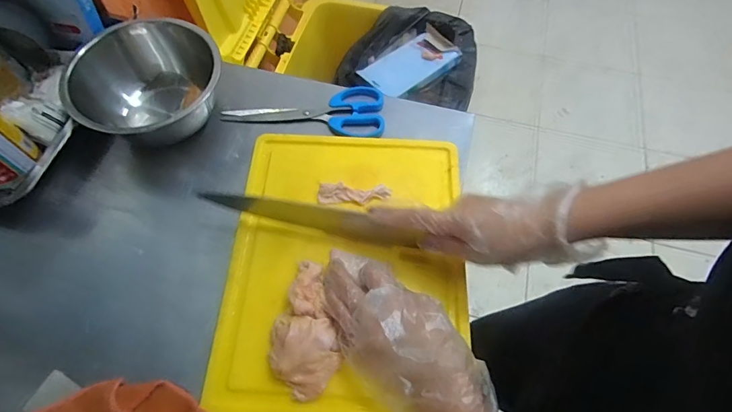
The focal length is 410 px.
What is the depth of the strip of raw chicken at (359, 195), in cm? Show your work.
Edges: (317, 193), (391, 194)
True span across the line of sight ≈ 8.3 cm
Span in pixels = √((391 − 317)² + (194 − 193)²) = 74 px
Distance = focal length × true span ÷ span in pixels = 410 × 8.3 ÷ 74 = 46.0 cm
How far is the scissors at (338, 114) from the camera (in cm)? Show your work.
Edges: (220, 112), (380, 111)
True span across the line of sight ≈ 21.0 cm
Span in pixels = √((380 − 220)² + (112 − 111)²) = 160 px
Distance = focal length × true span ÷ span in pixels = 410 × 21.0 ÷ 160 = 53.8 cm
